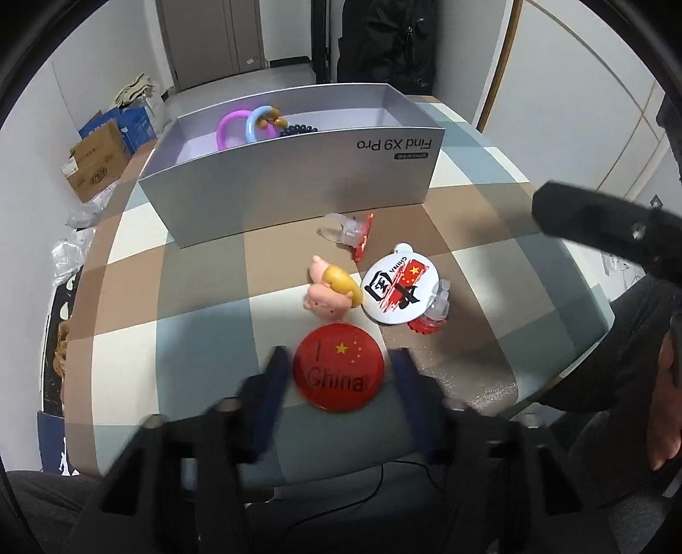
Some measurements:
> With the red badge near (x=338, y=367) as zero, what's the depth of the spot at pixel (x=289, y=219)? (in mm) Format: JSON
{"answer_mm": 53}
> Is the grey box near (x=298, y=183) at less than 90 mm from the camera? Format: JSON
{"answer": false}
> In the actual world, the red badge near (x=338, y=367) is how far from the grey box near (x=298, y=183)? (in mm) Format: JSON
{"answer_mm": 104}
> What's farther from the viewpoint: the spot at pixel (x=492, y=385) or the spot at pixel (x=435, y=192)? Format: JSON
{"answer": "spot at pixel (x=435, y=192)"}
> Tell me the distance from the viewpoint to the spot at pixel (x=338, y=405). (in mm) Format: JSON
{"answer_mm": 109}
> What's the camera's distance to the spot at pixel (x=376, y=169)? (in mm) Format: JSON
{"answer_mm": 147}
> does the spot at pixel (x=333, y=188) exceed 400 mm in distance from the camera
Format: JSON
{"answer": false}
